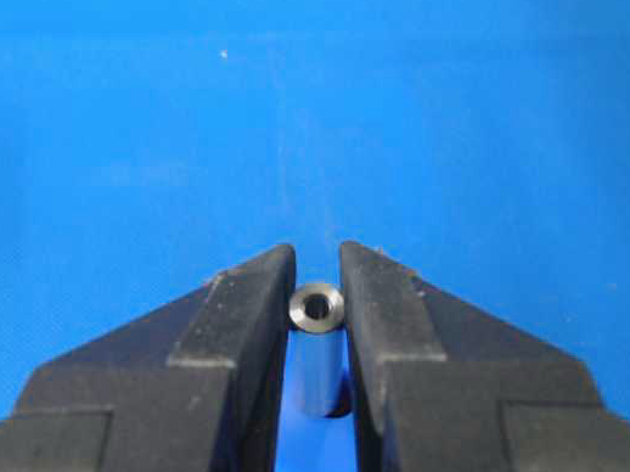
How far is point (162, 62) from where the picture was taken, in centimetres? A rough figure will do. roughly 28 cm
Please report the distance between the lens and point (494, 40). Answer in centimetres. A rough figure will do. roughly 29 cm
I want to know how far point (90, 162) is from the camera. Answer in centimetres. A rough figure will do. roughly 26 cm
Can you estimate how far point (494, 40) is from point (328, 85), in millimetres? roughly 65 mm
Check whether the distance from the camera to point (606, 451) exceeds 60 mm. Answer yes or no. yes
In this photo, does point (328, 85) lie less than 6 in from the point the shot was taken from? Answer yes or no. no
